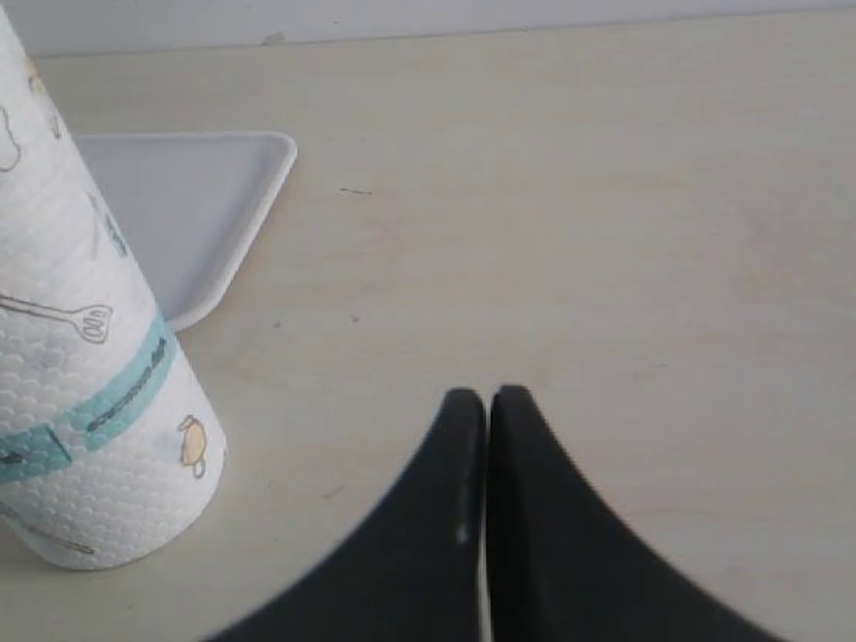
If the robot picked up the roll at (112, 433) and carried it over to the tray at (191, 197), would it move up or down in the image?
Up
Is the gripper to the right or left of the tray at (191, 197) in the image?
Right
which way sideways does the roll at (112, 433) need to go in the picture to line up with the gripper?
Right
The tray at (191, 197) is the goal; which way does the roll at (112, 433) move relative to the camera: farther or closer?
Farther
